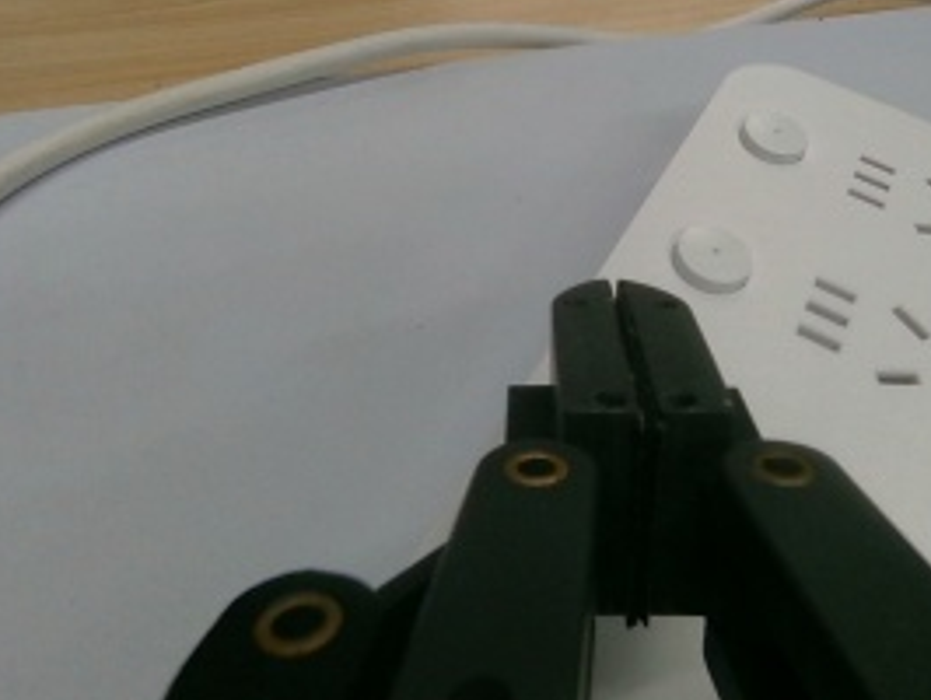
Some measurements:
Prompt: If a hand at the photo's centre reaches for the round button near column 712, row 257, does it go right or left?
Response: right

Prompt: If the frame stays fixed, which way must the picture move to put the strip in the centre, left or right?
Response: left

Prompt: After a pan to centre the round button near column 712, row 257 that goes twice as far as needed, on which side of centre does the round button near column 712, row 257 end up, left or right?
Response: left

